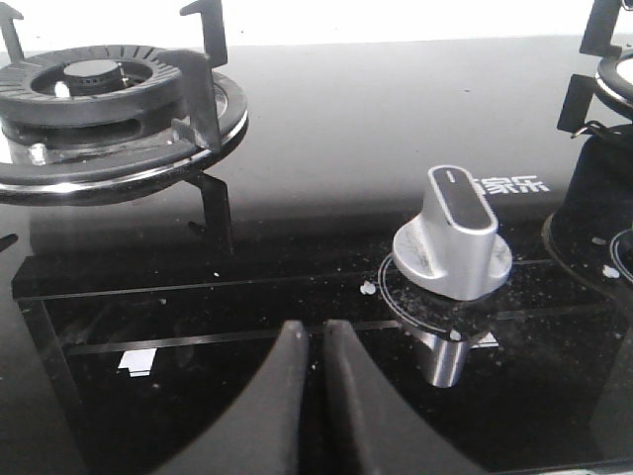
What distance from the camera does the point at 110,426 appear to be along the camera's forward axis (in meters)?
0.140

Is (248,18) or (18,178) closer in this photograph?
(18,178)

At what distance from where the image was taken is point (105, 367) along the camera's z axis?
0.158 metres

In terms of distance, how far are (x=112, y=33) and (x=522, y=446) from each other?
0.539m

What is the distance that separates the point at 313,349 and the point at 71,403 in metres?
0.073

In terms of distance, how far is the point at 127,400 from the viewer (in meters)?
0.147

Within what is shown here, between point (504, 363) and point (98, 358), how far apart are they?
5.17 inches

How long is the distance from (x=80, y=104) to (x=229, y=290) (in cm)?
14.6

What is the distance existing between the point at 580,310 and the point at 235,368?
4.83 inches

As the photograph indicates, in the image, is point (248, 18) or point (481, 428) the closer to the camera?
point (481, 428)

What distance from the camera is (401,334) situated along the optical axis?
0.167 metres

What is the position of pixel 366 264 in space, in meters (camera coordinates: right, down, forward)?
(0.020, 0.019, 0.197)

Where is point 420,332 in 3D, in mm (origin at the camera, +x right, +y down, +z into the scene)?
(36, 39, 168)

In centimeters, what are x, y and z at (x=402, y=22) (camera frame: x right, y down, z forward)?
(9.7, -22.2, 55.9)

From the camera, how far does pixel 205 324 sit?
0.173 metres

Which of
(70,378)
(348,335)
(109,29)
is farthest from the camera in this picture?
(109,29)

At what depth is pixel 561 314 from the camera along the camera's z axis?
0.572 ft

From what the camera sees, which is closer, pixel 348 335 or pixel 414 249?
pixel 348 335

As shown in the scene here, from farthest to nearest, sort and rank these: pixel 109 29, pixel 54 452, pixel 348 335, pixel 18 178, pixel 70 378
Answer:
pixel 109 29
pixel 18 178
pixel 70 378
pixel 54 452
pixel 348 335

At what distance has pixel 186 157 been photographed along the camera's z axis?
265 mm

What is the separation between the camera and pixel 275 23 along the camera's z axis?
0.540 m

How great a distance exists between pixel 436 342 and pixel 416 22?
1.585ft

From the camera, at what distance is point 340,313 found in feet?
0.574
